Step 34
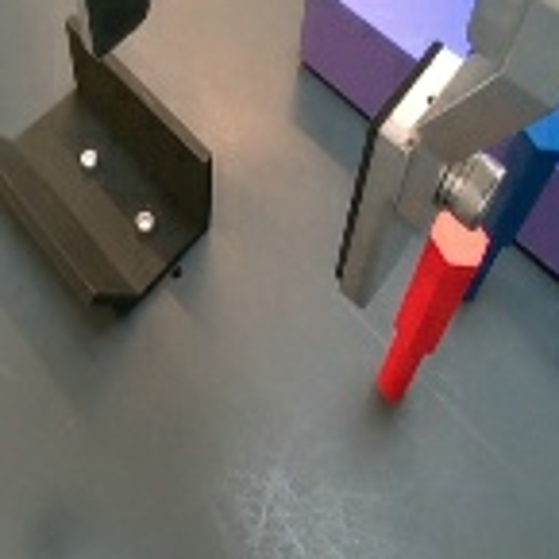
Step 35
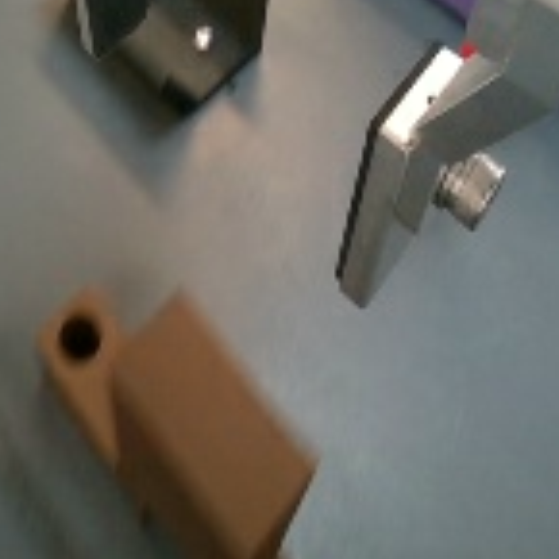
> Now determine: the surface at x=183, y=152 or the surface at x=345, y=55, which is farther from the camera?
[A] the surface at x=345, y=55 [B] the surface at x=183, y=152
[A]
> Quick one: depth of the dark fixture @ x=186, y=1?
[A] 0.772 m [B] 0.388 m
[B]
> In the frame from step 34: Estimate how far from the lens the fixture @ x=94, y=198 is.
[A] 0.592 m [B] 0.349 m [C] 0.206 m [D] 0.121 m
[B]
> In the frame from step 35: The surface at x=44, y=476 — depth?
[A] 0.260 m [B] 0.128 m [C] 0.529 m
[A]
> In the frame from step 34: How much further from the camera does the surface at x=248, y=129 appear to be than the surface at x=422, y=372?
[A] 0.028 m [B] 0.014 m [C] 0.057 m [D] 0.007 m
[C]
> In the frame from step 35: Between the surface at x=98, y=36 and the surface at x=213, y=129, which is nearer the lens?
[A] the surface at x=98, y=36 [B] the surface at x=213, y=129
[A]
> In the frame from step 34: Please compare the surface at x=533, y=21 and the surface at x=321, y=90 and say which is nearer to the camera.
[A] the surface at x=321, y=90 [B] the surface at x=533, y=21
[B]
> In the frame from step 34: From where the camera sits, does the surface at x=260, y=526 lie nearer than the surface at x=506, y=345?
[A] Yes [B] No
[A]
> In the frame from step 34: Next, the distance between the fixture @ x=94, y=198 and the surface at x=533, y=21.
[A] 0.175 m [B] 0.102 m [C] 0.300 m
[C]
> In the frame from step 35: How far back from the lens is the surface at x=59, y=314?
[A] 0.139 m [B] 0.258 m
[B]
